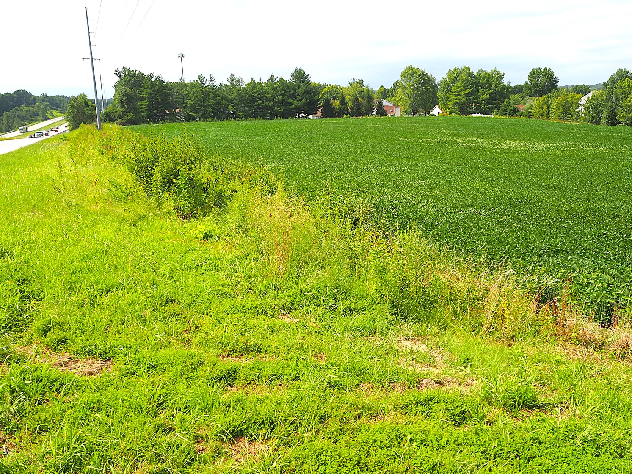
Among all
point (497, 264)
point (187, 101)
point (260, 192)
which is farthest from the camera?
point (187, 101)

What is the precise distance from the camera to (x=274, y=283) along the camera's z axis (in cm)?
589

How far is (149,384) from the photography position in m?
3.62

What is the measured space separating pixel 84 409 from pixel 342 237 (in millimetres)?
5176

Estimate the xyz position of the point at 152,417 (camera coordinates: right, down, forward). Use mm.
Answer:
(-1291, 1433, 3244)

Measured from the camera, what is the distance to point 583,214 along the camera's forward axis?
9191 mm

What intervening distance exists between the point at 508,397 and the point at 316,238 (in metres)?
4.30

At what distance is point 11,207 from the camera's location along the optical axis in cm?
848

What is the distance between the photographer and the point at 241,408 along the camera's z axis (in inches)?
132

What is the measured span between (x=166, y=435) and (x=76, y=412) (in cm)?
78

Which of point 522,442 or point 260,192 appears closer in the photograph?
point 522,442

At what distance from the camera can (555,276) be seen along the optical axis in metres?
5.78

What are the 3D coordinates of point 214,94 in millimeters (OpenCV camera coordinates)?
(-19639, -27599, 78639)

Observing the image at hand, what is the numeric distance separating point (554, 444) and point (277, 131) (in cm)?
4156

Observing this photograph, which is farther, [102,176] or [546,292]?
[102,176]

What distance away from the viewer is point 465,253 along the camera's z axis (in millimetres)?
6893

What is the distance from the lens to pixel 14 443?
3001 millimetres

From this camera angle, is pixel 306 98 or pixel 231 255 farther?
pixel 306 98

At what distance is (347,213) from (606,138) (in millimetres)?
28898

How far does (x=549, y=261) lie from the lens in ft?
20.0

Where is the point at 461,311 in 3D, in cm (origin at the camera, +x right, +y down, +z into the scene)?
(207, 105, 548)

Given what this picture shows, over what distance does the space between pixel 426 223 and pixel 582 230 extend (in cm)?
311

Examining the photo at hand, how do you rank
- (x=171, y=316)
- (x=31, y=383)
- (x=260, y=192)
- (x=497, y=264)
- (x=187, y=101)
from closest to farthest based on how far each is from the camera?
(x=31, y=383)
(x=171, y=316)
(x=497, y=264)
(x=260, y=192)
(x=187, y=101)
